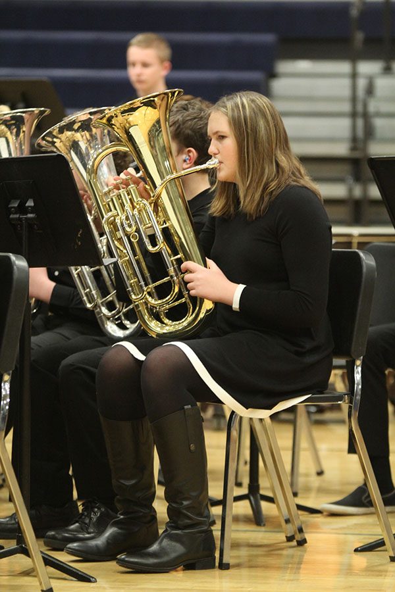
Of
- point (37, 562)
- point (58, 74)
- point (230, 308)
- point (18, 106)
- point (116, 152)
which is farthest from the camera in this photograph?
point (58, 74)

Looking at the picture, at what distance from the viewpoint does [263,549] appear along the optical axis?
5.51 m

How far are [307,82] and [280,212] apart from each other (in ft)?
35.0

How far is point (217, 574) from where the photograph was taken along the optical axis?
4973 mm

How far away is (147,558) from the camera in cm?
493

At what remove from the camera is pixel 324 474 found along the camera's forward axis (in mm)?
7551

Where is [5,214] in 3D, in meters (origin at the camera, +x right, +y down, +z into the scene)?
(-0.49, -0.21, 4.92)

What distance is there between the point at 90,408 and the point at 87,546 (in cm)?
64

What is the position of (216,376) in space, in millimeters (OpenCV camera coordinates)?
(49, 209, 4934)

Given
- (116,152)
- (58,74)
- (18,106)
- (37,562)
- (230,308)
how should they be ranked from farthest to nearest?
(58,74) > (18,106) > (116,152) > (230,308) > (37,562)

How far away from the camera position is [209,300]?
205 inches

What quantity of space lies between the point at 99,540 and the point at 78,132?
127 centimetres

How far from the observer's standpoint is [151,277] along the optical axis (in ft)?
18.0

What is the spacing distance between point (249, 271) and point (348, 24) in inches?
438

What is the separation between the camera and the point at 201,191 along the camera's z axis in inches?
236

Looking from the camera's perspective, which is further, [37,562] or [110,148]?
[110,148]

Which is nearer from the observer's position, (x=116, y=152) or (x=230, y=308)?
(x=230, y=308)

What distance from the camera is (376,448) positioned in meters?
6.29

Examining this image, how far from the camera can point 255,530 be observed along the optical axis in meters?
5.96

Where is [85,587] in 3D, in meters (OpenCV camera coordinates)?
(-0.28, 0.72, 4.72)

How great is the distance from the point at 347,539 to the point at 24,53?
1067cm

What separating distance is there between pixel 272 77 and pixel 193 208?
33.1ft

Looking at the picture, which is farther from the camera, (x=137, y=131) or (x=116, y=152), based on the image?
(x=116, y=152)
